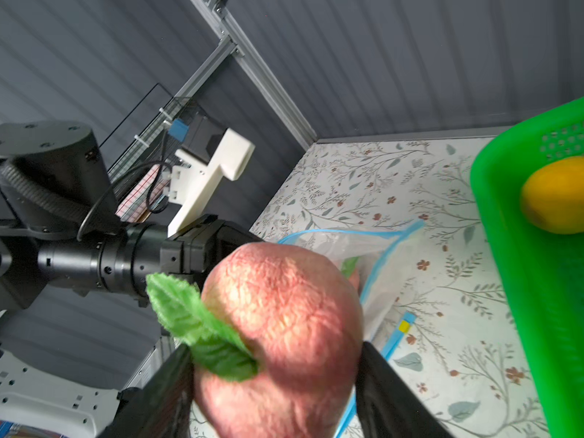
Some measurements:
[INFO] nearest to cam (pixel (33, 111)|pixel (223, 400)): pixel (223, 400)
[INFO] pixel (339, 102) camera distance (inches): 25
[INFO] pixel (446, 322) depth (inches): 12
